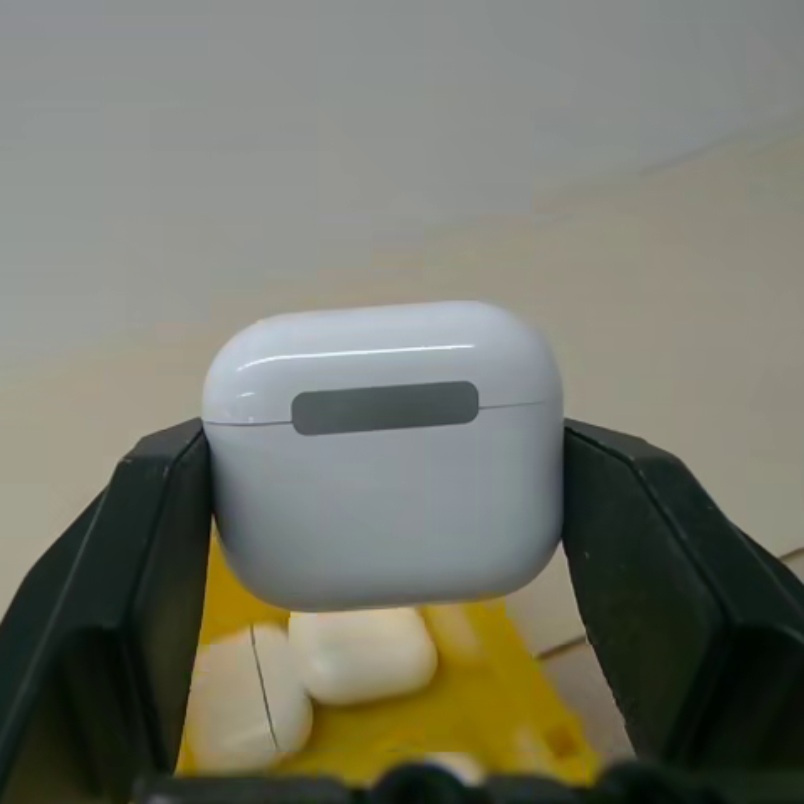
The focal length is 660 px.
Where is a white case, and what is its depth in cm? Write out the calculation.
Position in the image: (383, 450)
Opposite edges: (212, 469), (561, 443)
Apparent size = sqrt((561 - 212)^2 + (469 - 443)^2) = 350 px
True size ≈ 4.7 cm
Depth = focal length * true size / apparent size = 660 * 4.7 / 350 = 8.9 cm
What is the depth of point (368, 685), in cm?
21.6
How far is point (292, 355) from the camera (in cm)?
8.7
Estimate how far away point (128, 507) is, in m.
0.072
